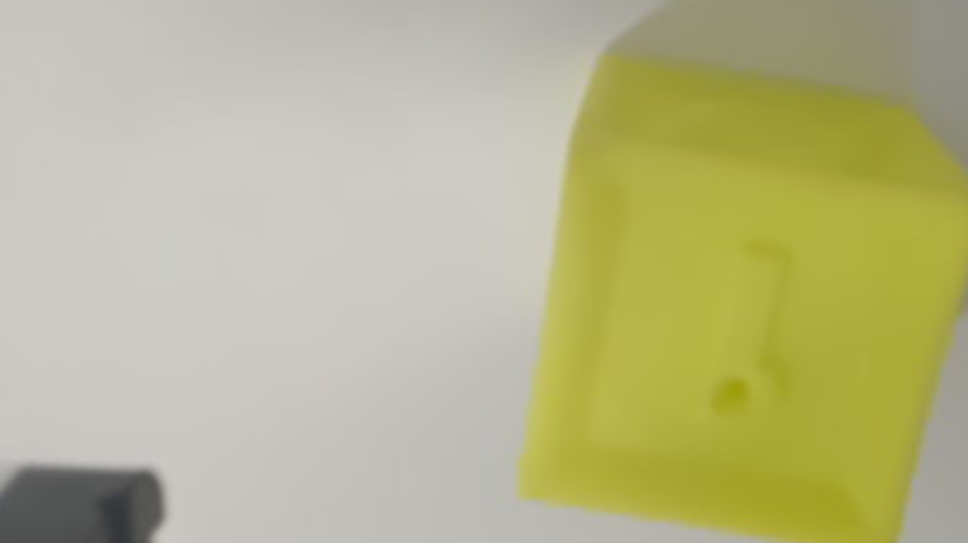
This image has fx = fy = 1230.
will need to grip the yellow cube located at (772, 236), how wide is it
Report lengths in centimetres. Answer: The physical width of the yellow cube located at (772, 236) comes out to 5.3 cm.
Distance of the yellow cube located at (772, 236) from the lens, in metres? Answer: In camera coordinates, the yellow cube located at (772, 236) has a depth of 0.158 m.
